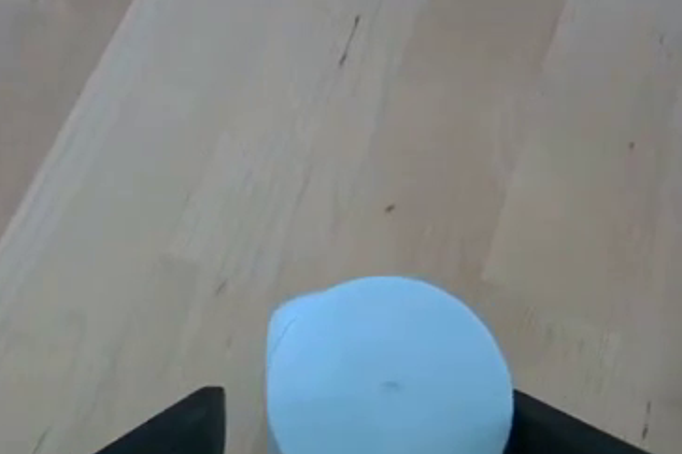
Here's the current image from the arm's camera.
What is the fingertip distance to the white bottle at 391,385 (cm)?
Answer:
roughly 2.1 centimeters
